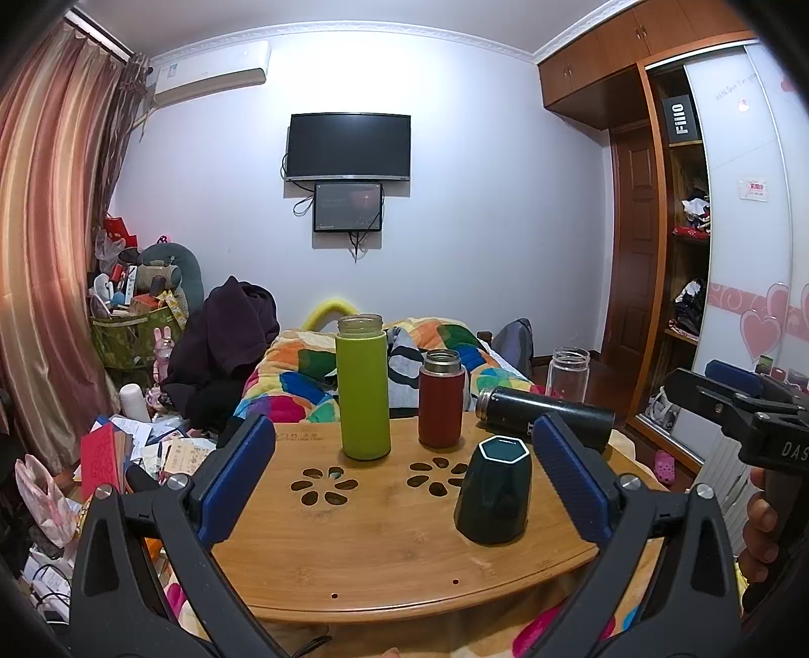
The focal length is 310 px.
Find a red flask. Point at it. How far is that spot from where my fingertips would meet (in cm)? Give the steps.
Where the fingertips would meet: pixel (404, 408), depth: about 13.1 cm
Red flask: pixel (441, 405), depth: about 38.9 cm
Ahead = object depth - fingertip depth = 38.9 - 13.1 = 25.8 cm
Right of the fingertips: about 4.7 cm
Down from the fingertips: about 6.5 cm
Straight-line distance = sqrt(ahead^2 + right^2 + down^2) = sqrt(25.8^2 + 4.7^2 + 6.5^2) = 27.0 cm
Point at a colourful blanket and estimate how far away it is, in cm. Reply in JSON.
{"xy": [303, 374], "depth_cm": 85.8}
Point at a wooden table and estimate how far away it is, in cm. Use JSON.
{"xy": [384, 546], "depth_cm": 23.3}
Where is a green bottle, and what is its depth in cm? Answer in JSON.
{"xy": [363, 387], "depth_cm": 35.6}
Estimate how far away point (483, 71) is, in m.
1.629
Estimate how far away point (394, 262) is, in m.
1.885
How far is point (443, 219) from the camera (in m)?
1.872
